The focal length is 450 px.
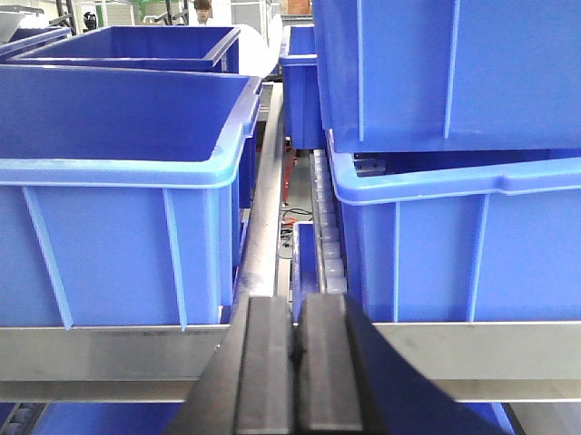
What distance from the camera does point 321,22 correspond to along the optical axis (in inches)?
15.68

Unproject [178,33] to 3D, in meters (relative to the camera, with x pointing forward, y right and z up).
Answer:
(1.057, -0.261, 0.397)

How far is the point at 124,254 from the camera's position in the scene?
1.161 ft

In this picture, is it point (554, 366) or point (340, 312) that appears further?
point (554, 366)

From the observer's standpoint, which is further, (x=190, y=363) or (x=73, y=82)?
(x=73, y=82)

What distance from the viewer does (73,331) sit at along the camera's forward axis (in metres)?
0.39

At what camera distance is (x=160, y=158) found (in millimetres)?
645

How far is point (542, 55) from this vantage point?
34.3cm

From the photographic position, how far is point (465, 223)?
0.35 meters

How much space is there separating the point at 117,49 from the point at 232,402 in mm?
1109

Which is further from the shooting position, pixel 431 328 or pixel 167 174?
pixel 431 328

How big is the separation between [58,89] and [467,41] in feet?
1.76

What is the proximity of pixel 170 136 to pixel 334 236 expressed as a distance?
0.927 feet

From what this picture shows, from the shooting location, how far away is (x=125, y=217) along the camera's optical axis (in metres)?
0.34

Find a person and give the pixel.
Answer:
(203, 12)

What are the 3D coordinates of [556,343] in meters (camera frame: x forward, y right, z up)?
(0.397, 0.234, -0.124)

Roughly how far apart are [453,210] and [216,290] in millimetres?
202

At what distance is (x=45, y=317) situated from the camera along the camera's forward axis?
37.8cm

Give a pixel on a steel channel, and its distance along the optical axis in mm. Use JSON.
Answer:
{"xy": [268, 190], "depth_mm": 616}
